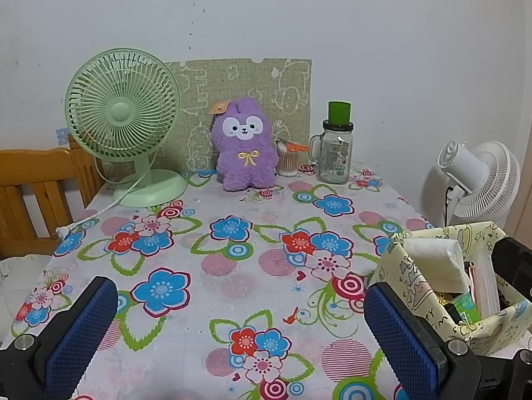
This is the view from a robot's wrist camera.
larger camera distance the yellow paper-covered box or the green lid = the green lid
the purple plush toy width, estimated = 12.5 cm
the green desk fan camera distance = 47.3 cm
